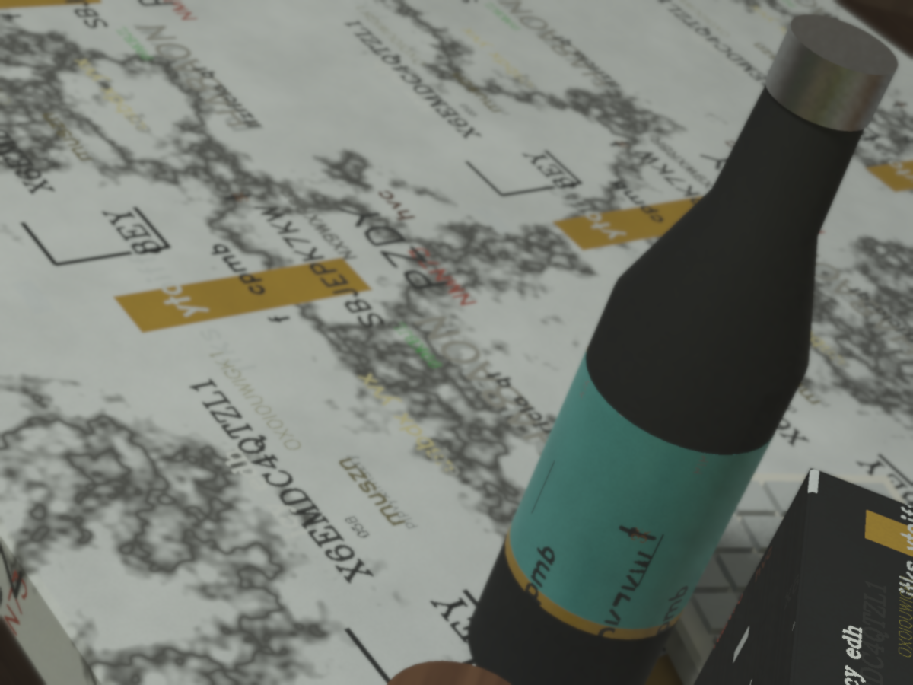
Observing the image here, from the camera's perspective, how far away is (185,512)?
2.033ft

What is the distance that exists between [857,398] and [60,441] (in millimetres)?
347

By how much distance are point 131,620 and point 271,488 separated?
0.277 ft

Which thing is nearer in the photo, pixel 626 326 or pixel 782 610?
pixel 782 610

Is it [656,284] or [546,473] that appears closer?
[656,284]

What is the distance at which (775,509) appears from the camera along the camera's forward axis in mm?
691

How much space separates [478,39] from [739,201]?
1.573ft

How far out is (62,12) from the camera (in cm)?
85.8

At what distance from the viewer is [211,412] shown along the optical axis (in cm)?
66.4

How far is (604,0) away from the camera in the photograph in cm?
105.4

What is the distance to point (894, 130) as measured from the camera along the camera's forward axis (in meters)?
1.032

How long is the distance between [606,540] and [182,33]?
0.417 m

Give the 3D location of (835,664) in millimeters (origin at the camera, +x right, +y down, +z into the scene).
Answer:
(75, 63, 374)

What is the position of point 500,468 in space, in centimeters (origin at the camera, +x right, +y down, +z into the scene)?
(1.6, 4.6, 68.9)

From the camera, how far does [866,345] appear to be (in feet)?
2.751

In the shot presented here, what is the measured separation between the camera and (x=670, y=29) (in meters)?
1.050

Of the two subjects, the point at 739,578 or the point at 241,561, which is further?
the point at 739,578
